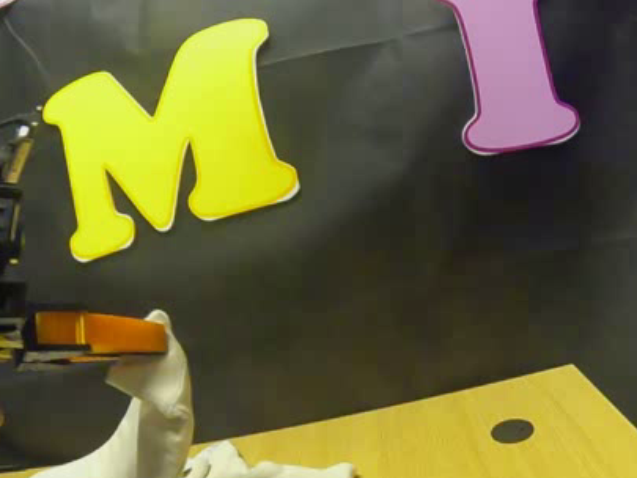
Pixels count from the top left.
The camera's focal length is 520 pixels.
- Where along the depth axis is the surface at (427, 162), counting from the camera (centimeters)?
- Around 67.9 cm.
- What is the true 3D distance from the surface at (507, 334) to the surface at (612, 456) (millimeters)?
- Around 286 mm.
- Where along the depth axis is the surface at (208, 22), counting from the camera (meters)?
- Around 0.707 m.
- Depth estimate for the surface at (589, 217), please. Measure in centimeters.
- Around 65.6 cm.
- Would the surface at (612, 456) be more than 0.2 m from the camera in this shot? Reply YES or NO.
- YES.
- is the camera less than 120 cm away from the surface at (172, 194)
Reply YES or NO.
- YES.
